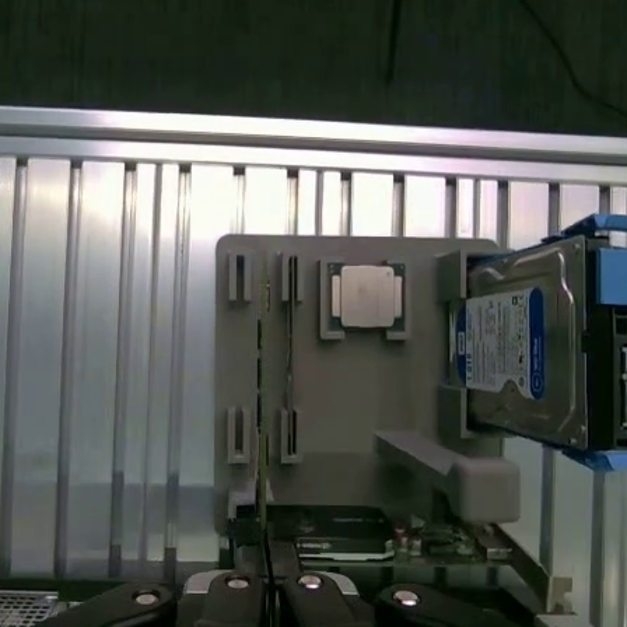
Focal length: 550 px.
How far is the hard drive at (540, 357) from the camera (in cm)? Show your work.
Actual size: about 10.3 cm
Opposite edges: (537, 439), (546, 242)
Size in pixels = sqrt((546 - 537)^2 + (439 - 242)^2) = 197 px
Distance from the camera = focal length * actual size / size in pixels = 550 * 10.3 / 197 = 28.8 cm
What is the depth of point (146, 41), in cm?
125.4
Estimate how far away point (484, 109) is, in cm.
129.0
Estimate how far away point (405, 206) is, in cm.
41.0
